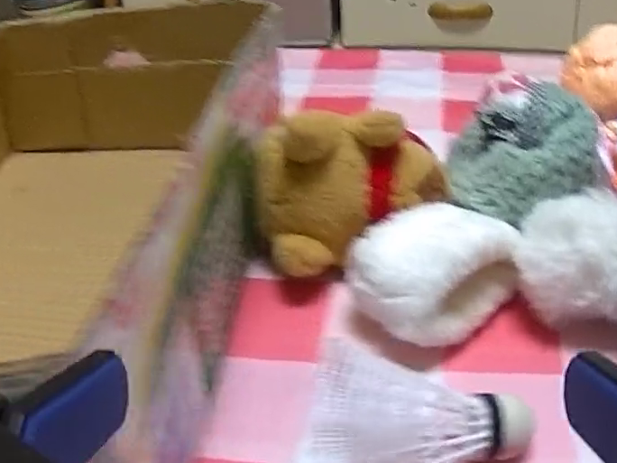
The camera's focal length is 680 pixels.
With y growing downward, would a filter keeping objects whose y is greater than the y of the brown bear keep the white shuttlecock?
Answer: yes
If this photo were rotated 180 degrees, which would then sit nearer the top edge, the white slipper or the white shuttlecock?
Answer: the white shuttlecock
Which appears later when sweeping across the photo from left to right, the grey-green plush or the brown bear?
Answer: the grey-green plush
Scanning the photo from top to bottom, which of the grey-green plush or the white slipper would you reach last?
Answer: the white slipper
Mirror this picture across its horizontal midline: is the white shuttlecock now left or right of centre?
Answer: right
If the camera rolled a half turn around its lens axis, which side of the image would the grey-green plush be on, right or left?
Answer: left
